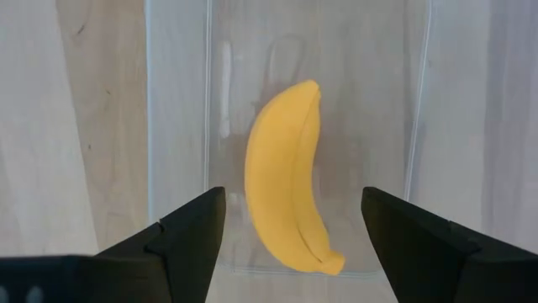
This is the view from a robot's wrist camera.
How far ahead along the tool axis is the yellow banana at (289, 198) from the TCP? 6 mm
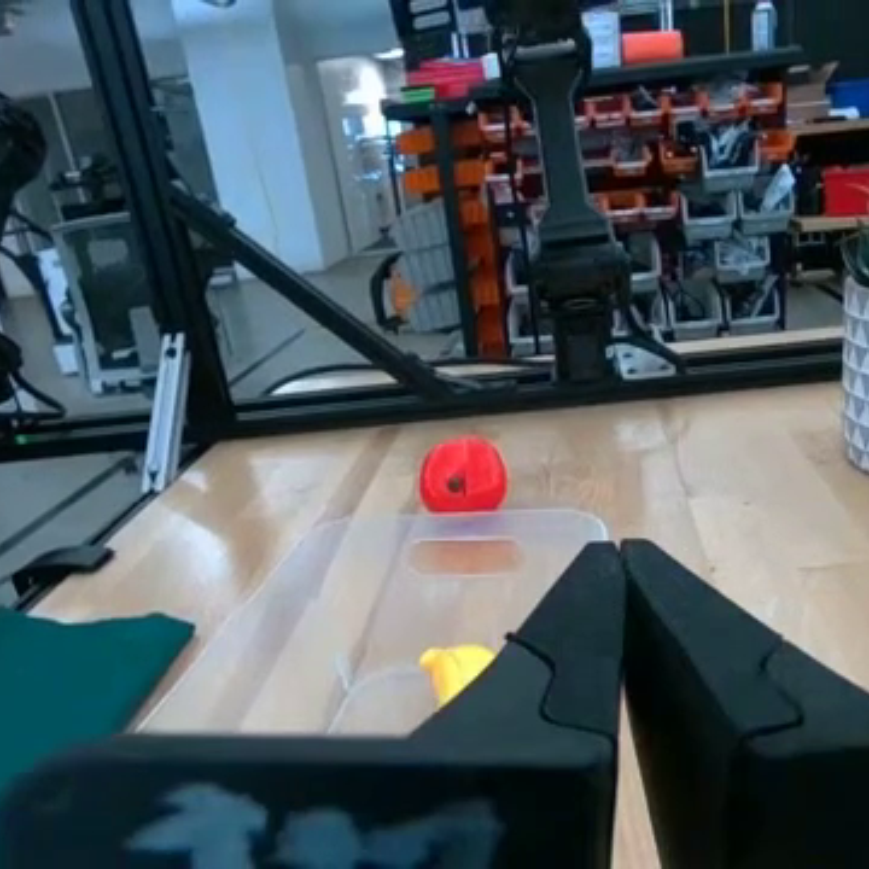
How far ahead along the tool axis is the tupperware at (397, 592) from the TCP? 302 mm
